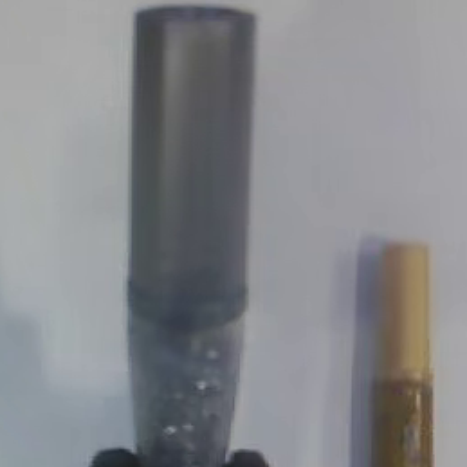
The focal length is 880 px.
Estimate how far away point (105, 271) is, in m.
0.211
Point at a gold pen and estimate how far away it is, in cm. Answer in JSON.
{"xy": [401, 399], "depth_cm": 20.3}
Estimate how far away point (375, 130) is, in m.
0.220
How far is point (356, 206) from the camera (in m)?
0.218
